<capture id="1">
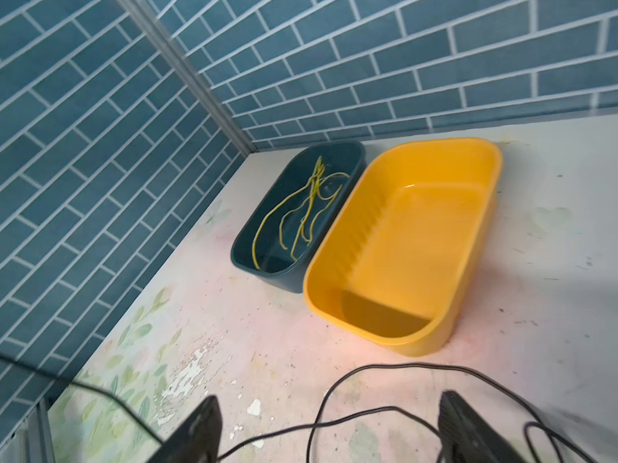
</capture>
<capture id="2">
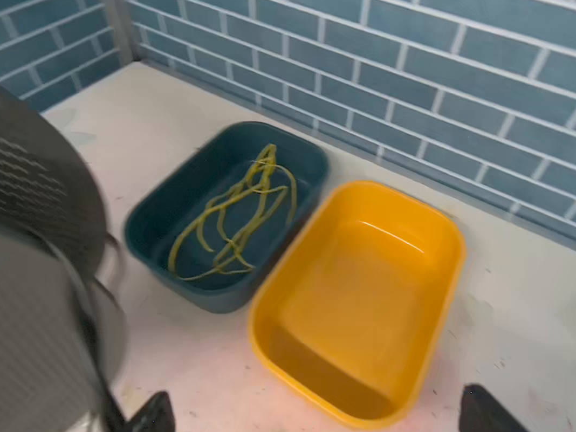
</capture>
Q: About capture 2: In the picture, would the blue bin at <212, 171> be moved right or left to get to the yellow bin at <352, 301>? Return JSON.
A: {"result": "right"}
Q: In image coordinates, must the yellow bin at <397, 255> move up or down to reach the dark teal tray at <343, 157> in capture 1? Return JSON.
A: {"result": "up"}
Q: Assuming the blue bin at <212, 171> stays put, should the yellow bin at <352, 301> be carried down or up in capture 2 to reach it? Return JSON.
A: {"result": "up"}
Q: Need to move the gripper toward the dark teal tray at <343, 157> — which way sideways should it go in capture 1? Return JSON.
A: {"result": "right"}
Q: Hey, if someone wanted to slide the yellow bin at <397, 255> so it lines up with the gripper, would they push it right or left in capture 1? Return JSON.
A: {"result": "left"}
